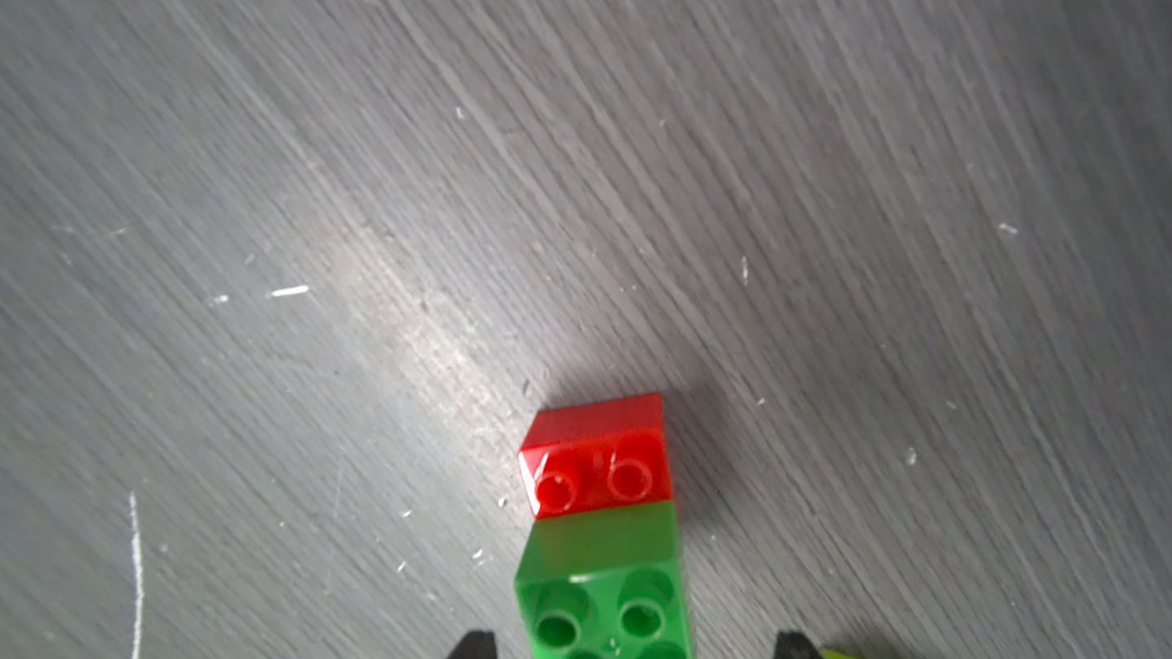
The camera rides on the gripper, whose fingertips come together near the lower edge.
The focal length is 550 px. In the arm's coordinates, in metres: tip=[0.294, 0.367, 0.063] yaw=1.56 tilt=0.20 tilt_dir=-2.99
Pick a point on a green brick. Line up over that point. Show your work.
Green brick: pixel (609, 632)
Going straight down, the gripper lands at: (655, 623)
Gap right in the image ≈ -0.009 m
Gap up in the image ≈ -0.003 m
Image right, in the arm's axes = (cos(yaw), sin(yaw)) = (cos(1.56), sin(1.56)) = (0.011, 1.000)
Image up, in the arm's axes = (-sin(yaw), cos(yaw)) = (-1.000, 0.011)
Move = gap right × image right + gap up × image up = -0.009 × (0.011, 1.000) + (-0.003) × (-1.000, 0.011) = (0.003, -0.009) m
Goal = tip + move = (0.294, 0.367) + (0.003, -0.009) = (0.297, 0.358) m
Length of the move = √(0.003² + (-0.009)²) = 0.009 m
Lined up before moving (within 0.02 m)? 0.009 < 0.02, so yes
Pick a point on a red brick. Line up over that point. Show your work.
Red brick: pixel (597, 458)
Going straight down, the gripper lands at: (655, 623)
Gap right in the image ≈ -0.013 m
Gap up in the image ≈ 0.023 m
Image right, in the arm's axes = (cos(yaw), sin(yaw)) = (cos(1.56), sin(1.56)) = (0.011, 1.000)
Image up, in the arm's axes = (-sin(yaw), cos(yaw)) = (-1.000, 0.011)
Move = gap right × image right + gap up × image up = -0.013 × (0.011, 1.000) + 0.023 × (-1.000, 0.011) = (-0.023, -0.013) m
Goal = tip + move = (0.294, 0.367) + (-0.023, -0.013) = (0.271, 0.354) m
Length of the move = √((-0.023)² + (-0.013)²) = 0.026 m
Lined up before moving (within 0.02 m)? 0.026 ≥ 0.02, so no
